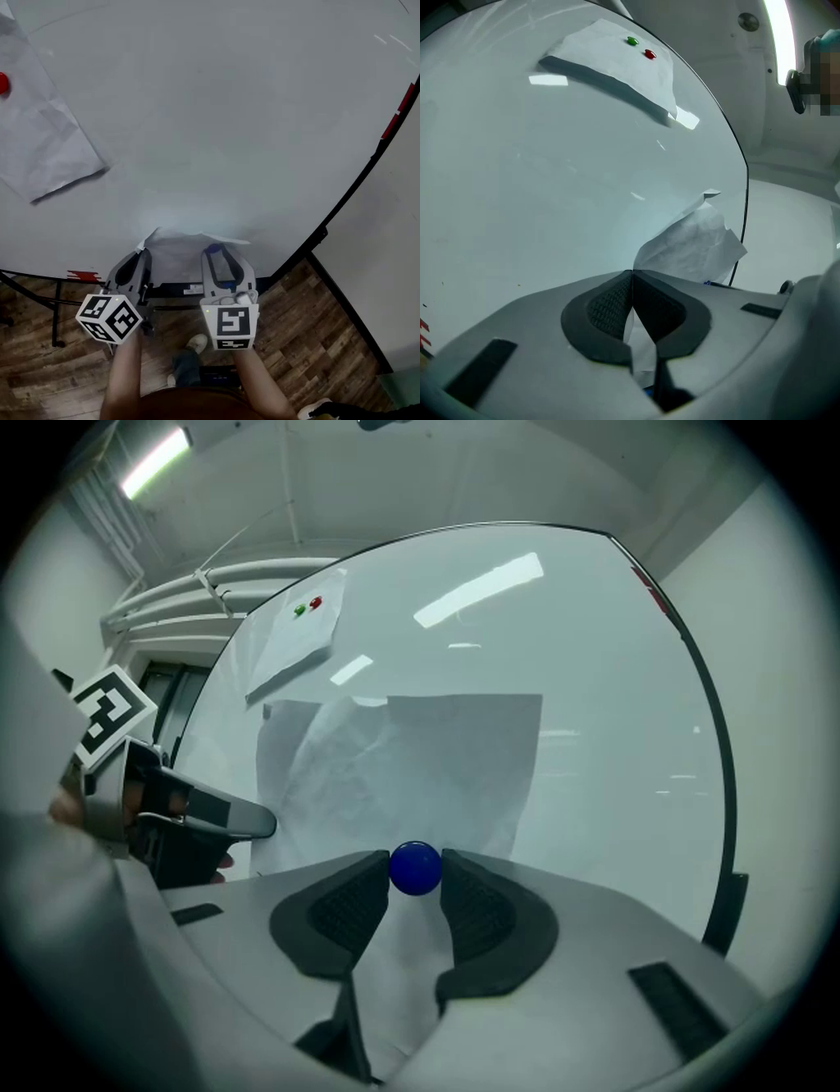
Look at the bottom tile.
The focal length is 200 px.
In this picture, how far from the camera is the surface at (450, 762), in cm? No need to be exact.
I'd say 14 centimetres.
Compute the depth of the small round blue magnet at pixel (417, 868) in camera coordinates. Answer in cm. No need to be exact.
Estimated at 10 centimetres.
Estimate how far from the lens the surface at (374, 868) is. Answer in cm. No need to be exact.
About 9 centimetres from the camera.
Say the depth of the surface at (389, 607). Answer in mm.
That's 229 millimetres.
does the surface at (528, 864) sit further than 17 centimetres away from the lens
no
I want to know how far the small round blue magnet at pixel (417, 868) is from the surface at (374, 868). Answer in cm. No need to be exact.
Somewhere around 3 centimetres.
